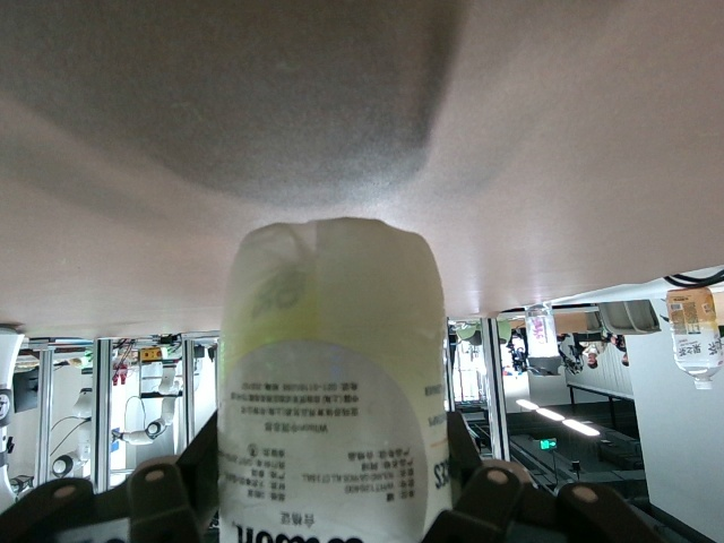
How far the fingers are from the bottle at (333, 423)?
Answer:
6.4 cm
